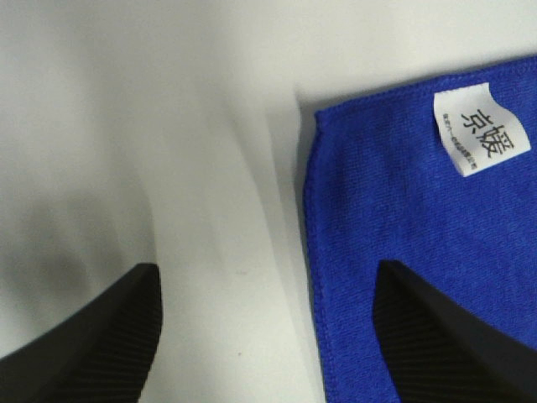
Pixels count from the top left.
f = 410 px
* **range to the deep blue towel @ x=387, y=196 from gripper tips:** 6.8 cm
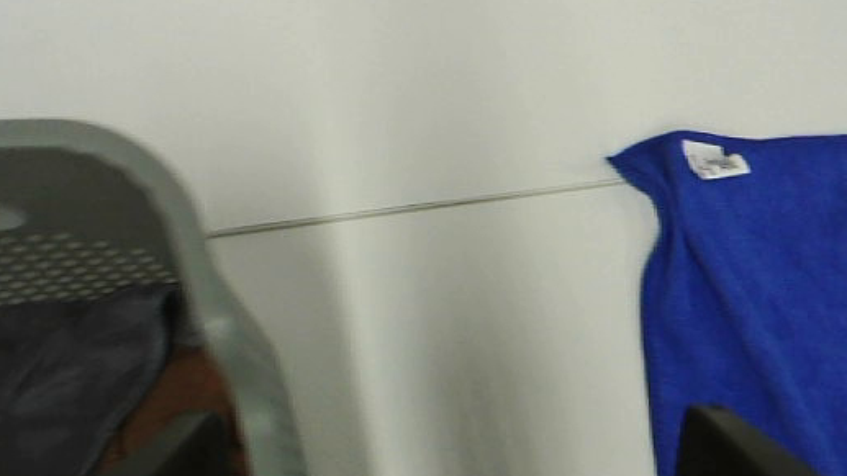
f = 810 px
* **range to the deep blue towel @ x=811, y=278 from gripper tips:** 37.2 cm
